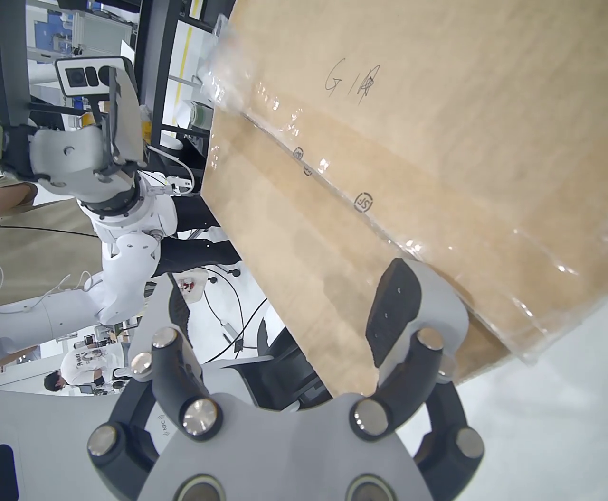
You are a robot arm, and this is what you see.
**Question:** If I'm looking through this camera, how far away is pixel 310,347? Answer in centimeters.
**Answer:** 18

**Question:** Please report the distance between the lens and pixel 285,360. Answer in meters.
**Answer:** 0.74

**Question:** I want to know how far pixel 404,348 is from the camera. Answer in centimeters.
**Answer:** 7

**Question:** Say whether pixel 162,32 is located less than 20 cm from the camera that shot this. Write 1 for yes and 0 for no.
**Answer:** 0

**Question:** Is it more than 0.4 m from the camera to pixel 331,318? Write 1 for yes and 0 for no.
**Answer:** 0

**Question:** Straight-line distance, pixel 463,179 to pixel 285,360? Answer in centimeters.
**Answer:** 77

